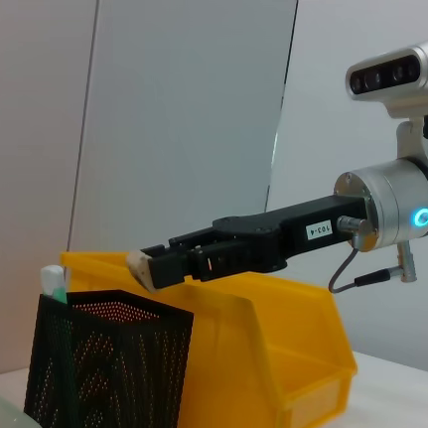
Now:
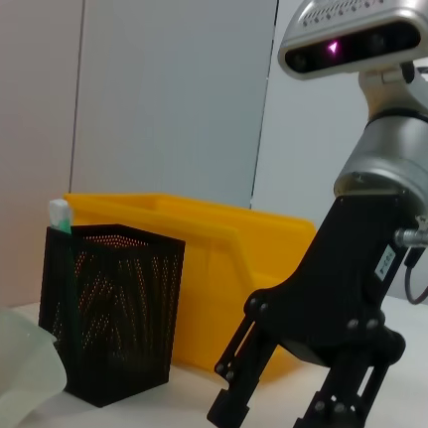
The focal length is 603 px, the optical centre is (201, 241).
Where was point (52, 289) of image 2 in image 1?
[42, 365]
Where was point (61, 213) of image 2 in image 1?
[55, 280]
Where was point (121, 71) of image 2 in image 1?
[128, 125]
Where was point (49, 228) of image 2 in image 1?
[42, 296]
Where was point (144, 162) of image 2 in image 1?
[148, 219]
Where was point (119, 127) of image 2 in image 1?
[124, 183]
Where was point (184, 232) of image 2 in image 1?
[192, 301]
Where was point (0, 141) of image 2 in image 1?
out of view
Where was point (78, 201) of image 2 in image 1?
[77, 261]
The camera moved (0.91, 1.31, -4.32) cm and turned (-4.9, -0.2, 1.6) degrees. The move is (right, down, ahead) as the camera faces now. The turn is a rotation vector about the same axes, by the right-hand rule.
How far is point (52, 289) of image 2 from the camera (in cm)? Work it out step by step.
Same point in image 1: (42, 365)
Lens distortion: small
Without the rotation = (42, 365) rotated by (4.9, 0.2, -1.6) degrees = (49, 316)
Disparity in y = 316 - 289 = 27 px
Pixels from centre = 316 - 241 = 75 px
Depth = (focal length * move down - pixels from centre * move ahead) / disparity = (603 * 1.31 - 75 * (-4.32)) / 27 = (789.93 - (-324)) / 27 = 1113.93 / 27 = 41.3 cm
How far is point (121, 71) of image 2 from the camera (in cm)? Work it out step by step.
Same point in image 1: (128, 125)
Lens distortion: small
Without the rotation = (128, 125) rotated by (4.9, 0.2, -1.6) degrees = (125, 73)
Disparity in x = 125 - 121 = 4 px, too small to triangulate
Depth ≈ 66.8 cm
